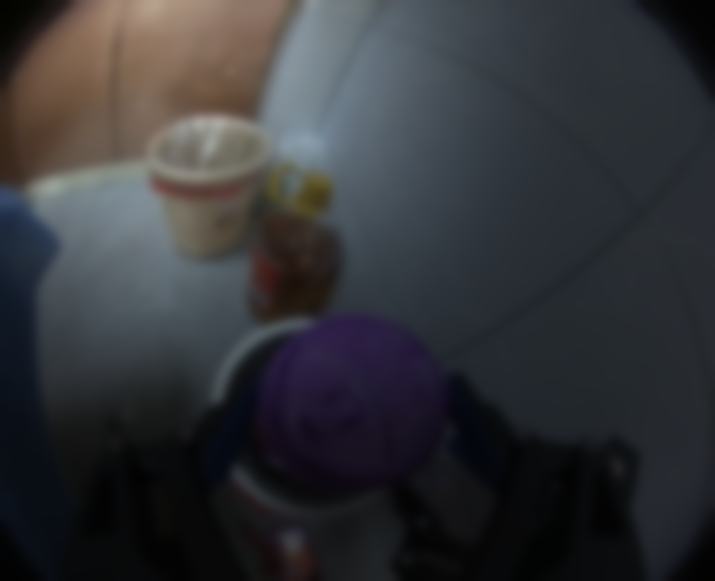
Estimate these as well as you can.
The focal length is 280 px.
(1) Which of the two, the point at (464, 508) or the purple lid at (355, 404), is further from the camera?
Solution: The farther one is the point at (464, 508).
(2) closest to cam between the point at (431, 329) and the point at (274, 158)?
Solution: The point at (431, 329), by the look of it.
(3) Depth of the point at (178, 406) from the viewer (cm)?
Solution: The point at (178, 406) sits about 43.6 centimetres away.
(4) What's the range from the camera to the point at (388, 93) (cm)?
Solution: Maybe 34.2 centimetres.
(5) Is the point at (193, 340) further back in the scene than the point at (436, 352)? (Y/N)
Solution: Y
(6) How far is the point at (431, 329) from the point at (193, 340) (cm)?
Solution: Around 48.5 centimetres.
